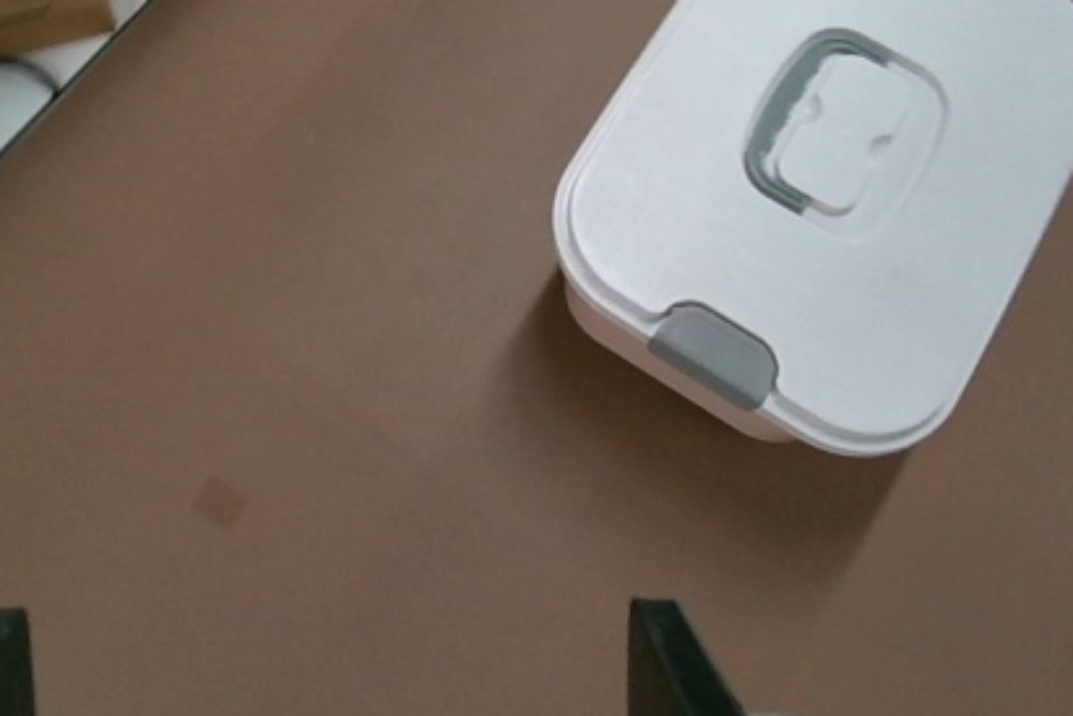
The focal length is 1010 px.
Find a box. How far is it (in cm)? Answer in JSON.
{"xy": [803, 204], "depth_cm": 56.4}
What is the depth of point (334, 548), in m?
0.644
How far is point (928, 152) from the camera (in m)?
0.571
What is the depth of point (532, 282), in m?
0.706
